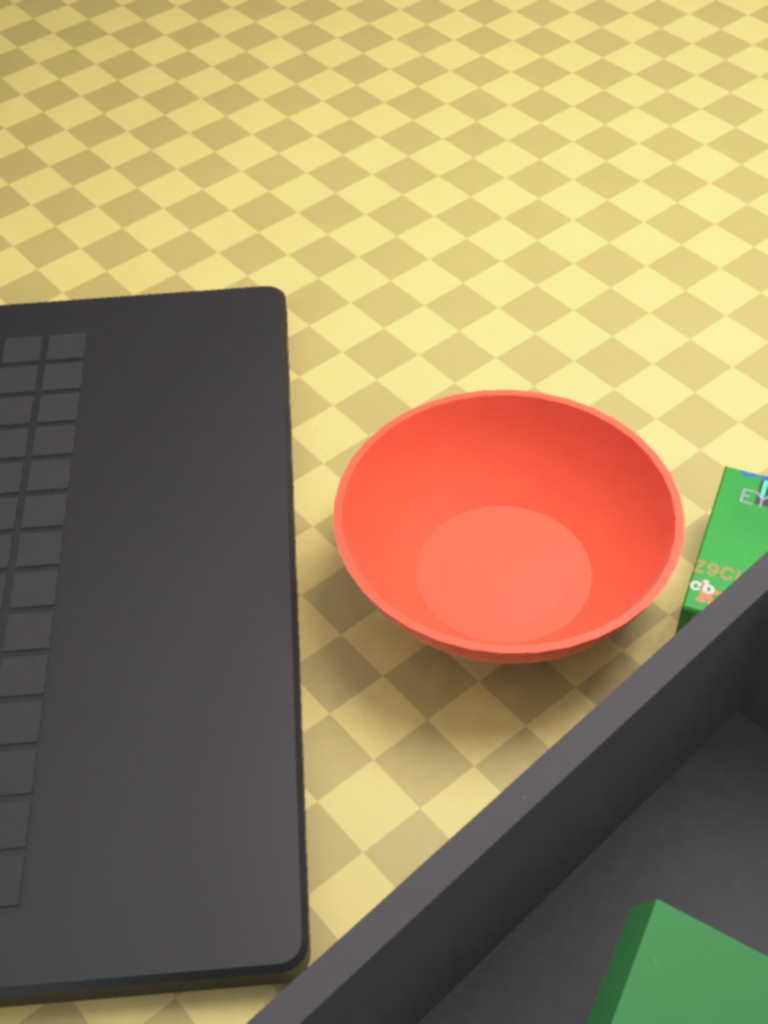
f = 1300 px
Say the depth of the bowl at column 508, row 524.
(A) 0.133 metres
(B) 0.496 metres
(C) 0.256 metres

B

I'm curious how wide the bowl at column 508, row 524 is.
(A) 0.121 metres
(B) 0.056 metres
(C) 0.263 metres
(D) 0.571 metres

A

